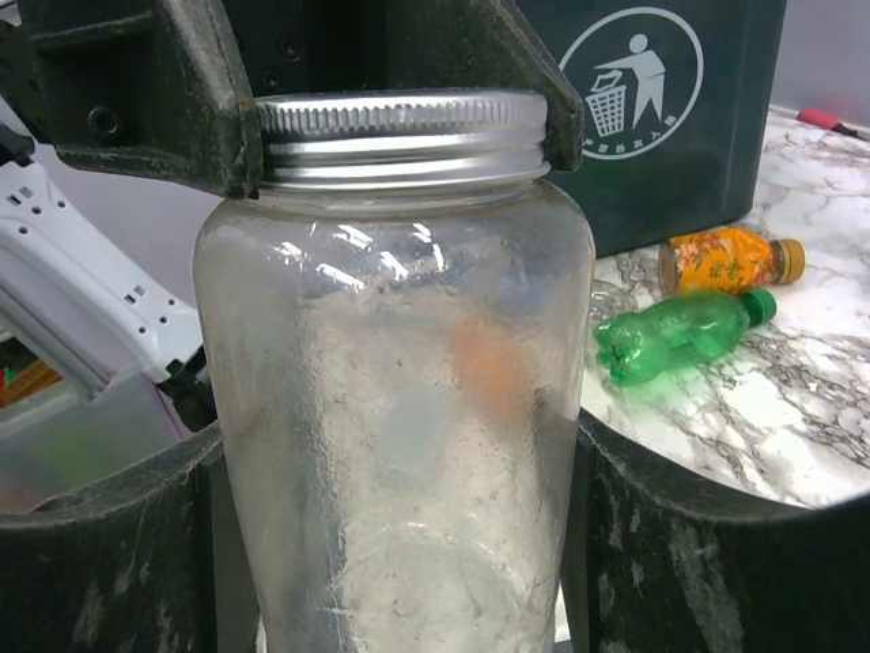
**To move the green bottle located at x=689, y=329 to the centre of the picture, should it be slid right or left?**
left

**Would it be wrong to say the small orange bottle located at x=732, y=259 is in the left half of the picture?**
yes

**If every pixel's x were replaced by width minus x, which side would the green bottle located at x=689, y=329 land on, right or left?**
left

